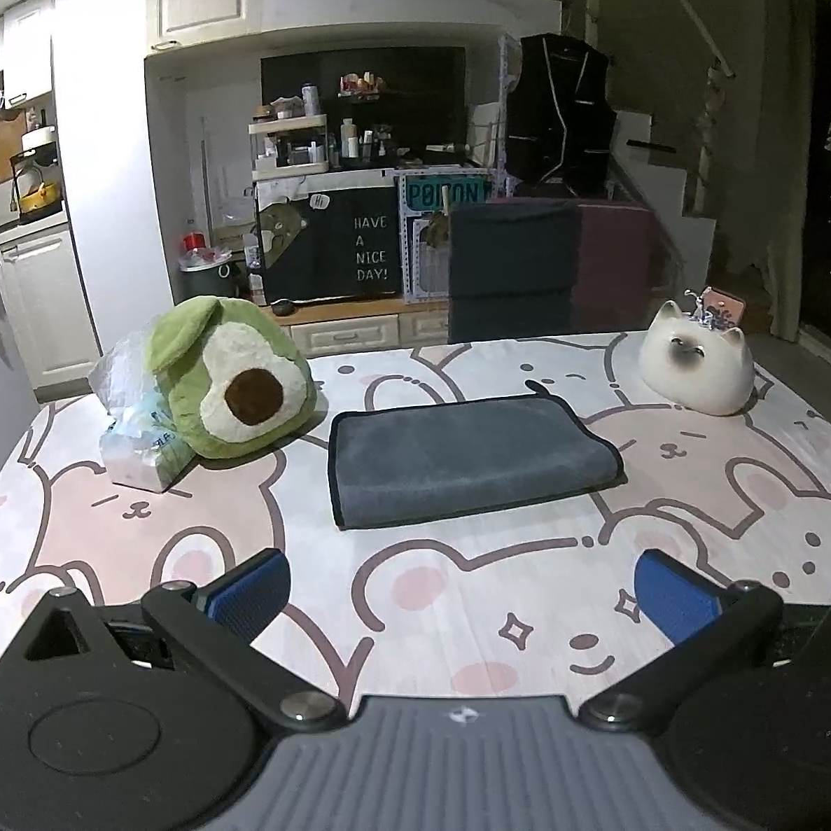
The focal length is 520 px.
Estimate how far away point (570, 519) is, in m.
0.49
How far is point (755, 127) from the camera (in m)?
2.28
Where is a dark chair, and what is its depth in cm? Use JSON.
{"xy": [513, 278], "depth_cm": 137.2}
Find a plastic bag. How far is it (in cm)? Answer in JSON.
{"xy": [138, 440], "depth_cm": 47.5}
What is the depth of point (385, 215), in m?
2.03
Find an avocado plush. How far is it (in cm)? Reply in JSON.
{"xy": [229, 390], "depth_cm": 52.0}
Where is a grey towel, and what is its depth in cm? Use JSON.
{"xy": [468, 457], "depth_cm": 54.6}
